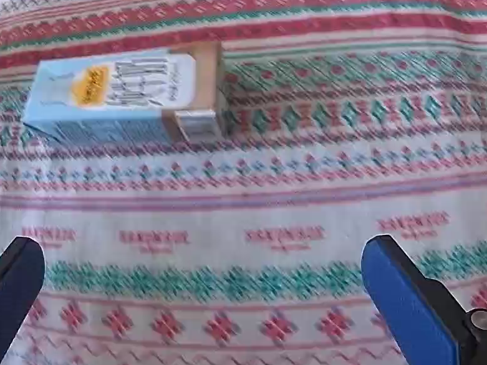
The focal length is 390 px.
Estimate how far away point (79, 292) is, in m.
0.20
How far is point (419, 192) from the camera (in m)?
0.18
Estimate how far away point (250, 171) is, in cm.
21.2
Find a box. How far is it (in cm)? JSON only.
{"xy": [151, 95], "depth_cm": 20.3}
